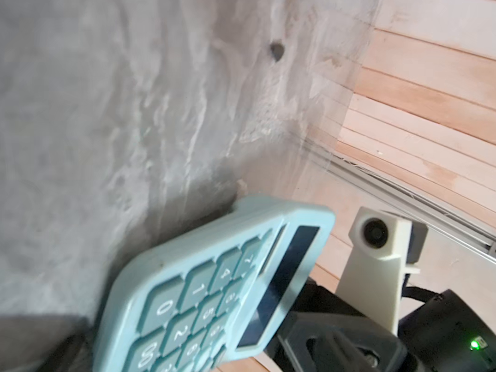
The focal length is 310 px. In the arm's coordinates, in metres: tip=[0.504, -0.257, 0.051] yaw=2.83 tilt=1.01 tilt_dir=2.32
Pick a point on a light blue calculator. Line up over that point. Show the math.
Light blue calculator: at (200, 301)
Going straight down, the gripper lands at: (174, 319)
Error right in the image ≈ 0.010 m
Error up in the image ≈ -0.006 m (as if seen from straight overhead; perspective puts the point's pixel above the landing spot)
Image right, in the arm's axes = (cos(yaw), sin(yaw)) = (cos(2.83), sin(2.83)) = (-0.952, 0.307)
Image up, in the arm's axes = (-sin(yaw), cos(yaw)) = (-0.307, -0.952)
Move = error right × image right + error up × image up = 0.010 × (-0.952, 0.307) + (-0.006) × (-0.307, -0.952) = (-0.008, 0.009) m
Goal = tip + move = (0.504, -0.257) + (-0.008, 0.009) = (0.496, -0.248) m
Distance to move = √((-0.008)² + 0.009²) = 0.012 m
Already lined up (within 0.02 m)? 0.012 < 0.02, so yes
